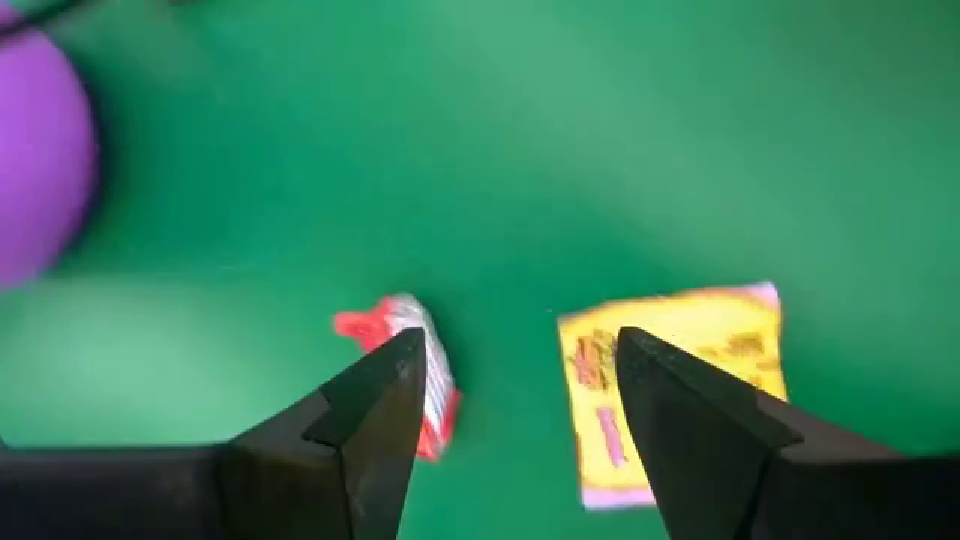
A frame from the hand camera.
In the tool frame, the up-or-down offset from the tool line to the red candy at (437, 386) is 0.06 m down.
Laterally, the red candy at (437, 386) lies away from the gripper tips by 0.03 m left.
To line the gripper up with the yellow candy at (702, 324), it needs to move 0.07 m right.
